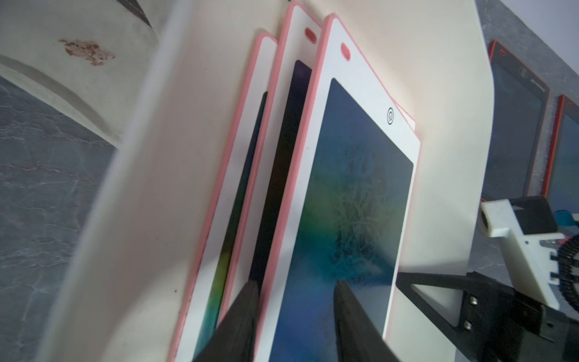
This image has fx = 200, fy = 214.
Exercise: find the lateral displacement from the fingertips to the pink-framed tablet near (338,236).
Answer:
Probably 30 mm right.
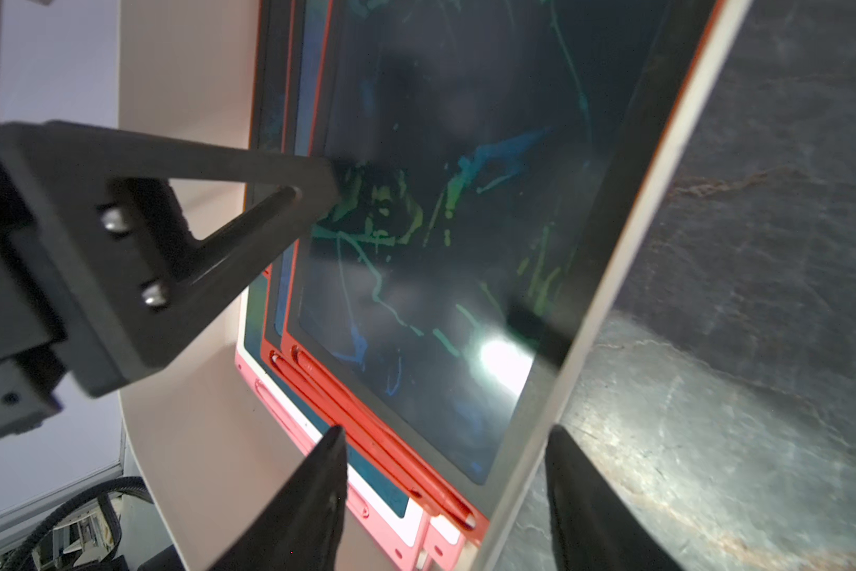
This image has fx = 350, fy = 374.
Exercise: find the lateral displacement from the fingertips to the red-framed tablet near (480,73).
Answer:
Probably 11 mm right.
